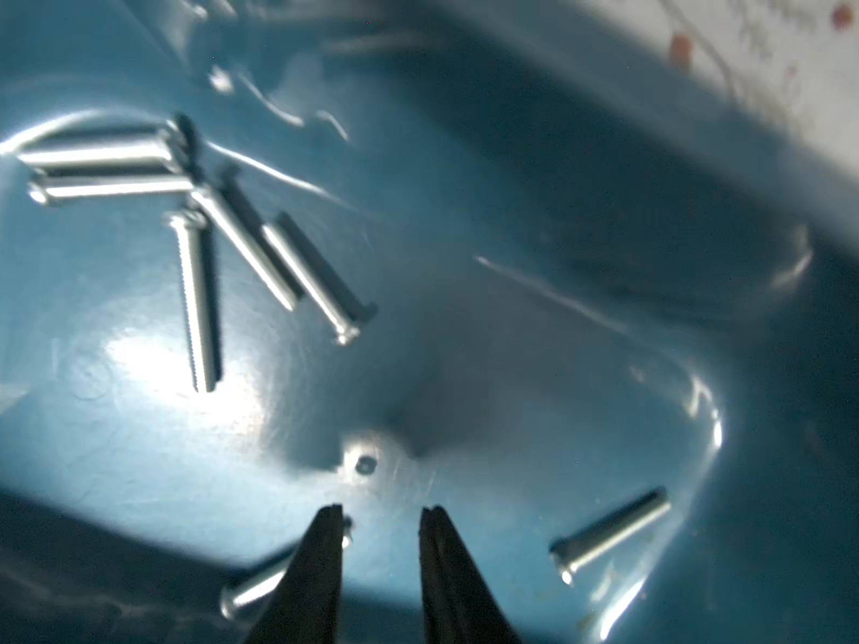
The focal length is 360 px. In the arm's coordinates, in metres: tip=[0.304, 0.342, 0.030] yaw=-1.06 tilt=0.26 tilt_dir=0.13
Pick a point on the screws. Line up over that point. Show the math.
Screws: at (197, 297)
Going straight down, the gripper lands at: (382, 480)
Error right in the image: about -0.048 m
Error up in the image: about 0.054 m
Image right, in the arm's axes = (cos(yaw), sin(yaw)) = (cos(-1.06), sin(-1.06)) = (0.489, -0.872)
Image up, in the arm's axes = (-sin(yaw), cos(yaw)) = (0.872, 0.489)
Move = error right * image right + error up * image up = -0.048 * (0.489, -0.872) + 0.054 * (0.872, 0.489) = (0.024, 0.068) m
New position = tip + move = (0.304, 0.342) + (0.024, 0.068) = (0.328, 0.410) m
Distance to move = sqrt(0.024^2 + 0.068^2) = 0.072 m
Lined up before the move (within 0.02 m)? 0.072 >= 0.02, so no
